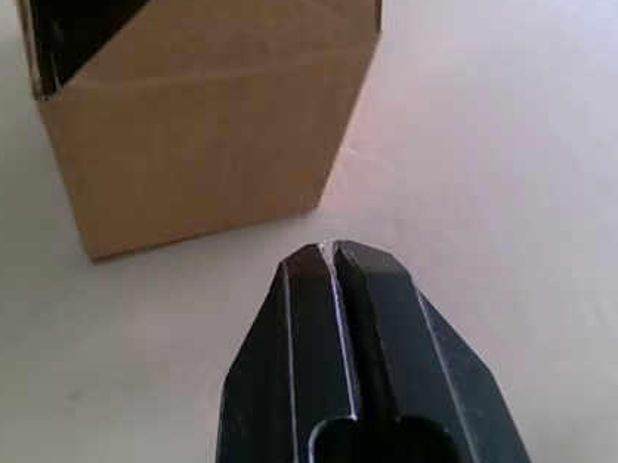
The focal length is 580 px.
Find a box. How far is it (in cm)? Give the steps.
Location: (203, 110)
Endpoints: (30, 74), (365, 74)
Apparent size = 365 - 30 = 335 px
Actual size ≈ 6.3 cm
Distance from the camera = focal length × actual size / apparent size = 580 × 6.3 / 335 = 10.9 cm
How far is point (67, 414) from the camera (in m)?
0.128
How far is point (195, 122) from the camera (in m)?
0.116
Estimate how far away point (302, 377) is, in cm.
6.3
